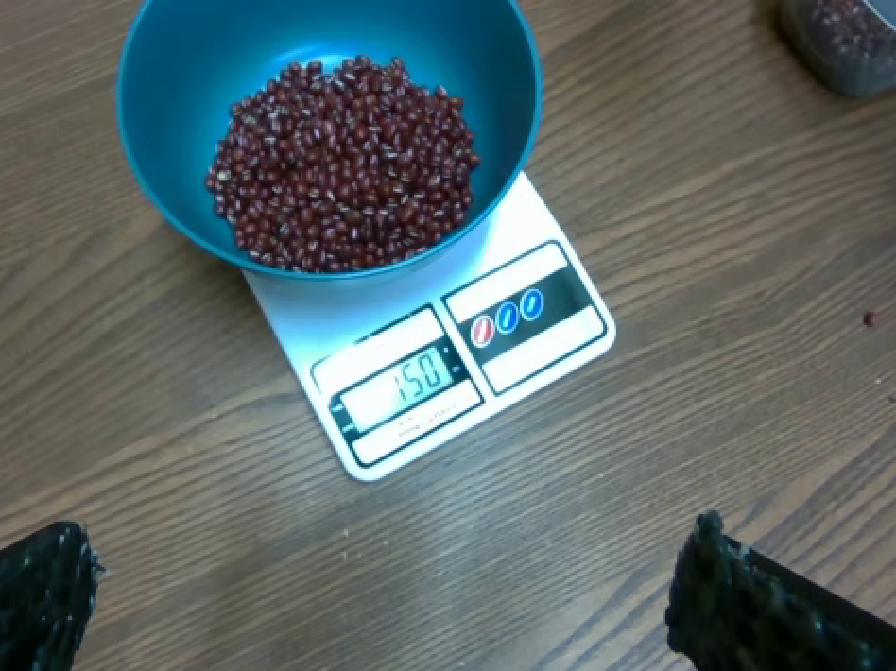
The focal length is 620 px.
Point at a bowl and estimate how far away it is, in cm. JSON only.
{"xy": [208, 48], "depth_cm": 28.1}
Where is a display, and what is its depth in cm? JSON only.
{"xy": [414, 378], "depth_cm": 29.9}
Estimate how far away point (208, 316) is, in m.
0.322
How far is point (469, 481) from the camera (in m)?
0.303
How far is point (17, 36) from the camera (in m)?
0.363
